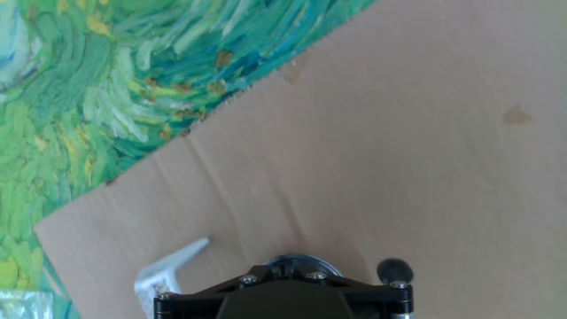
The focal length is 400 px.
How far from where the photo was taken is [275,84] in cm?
27.2

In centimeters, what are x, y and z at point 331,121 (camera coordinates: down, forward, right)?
(-2.9, 26.6, 3.0)

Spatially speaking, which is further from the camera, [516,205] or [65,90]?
[65,90]

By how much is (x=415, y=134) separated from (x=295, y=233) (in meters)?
0.103

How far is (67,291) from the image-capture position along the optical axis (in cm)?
31.8

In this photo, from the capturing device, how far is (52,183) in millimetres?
320

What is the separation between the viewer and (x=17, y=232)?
0.332 metres

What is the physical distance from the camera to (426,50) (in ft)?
0.823

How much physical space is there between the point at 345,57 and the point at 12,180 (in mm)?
283

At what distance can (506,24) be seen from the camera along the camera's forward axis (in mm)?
241

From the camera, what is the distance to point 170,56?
291mm

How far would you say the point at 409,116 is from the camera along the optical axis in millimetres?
256

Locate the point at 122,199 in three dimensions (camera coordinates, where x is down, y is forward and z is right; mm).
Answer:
(26, 301, -123)

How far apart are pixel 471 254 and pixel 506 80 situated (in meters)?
0.110

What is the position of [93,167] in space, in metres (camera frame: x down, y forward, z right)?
(0.002, 0.313, -0.151)

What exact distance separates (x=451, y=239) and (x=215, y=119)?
0.579ft

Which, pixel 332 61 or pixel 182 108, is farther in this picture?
pixel 182 108

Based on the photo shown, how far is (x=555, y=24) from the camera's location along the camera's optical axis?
0.235 meters

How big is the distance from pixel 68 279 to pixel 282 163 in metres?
0.196

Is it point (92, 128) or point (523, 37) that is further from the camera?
point (92, 128)

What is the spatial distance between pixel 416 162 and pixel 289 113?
89 mm
